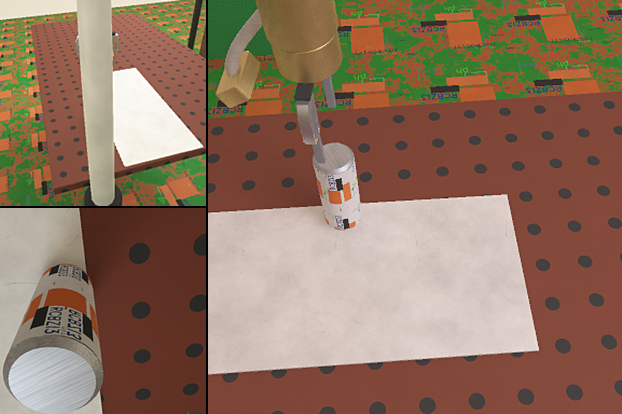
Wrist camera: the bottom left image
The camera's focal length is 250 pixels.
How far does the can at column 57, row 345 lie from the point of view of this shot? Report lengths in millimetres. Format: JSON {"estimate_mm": 118}
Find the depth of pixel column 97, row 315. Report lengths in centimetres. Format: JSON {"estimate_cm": 26.5}
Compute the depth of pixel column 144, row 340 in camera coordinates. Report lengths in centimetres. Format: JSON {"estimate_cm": 28.4}
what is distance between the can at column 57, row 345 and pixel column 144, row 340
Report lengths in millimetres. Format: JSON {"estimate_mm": 180}
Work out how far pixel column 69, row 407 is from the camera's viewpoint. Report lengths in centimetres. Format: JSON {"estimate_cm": 13.5}
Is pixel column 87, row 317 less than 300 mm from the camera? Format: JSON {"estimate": true}
